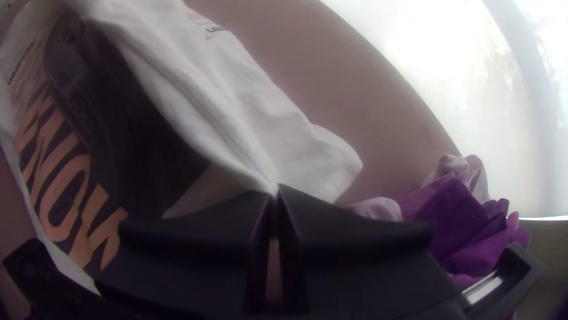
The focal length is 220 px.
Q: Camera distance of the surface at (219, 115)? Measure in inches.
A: 3.9 in or so.
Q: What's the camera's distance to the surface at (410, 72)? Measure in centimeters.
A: Its depth is about 26.7 cm.
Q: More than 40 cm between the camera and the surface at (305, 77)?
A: no
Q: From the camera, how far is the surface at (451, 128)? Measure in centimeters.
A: 28.7 cm or so.
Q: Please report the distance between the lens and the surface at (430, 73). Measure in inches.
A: About 11.1 in.
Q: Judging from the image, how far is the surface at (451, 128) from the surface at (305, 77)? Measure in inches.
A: Estimated: 10.5 in.
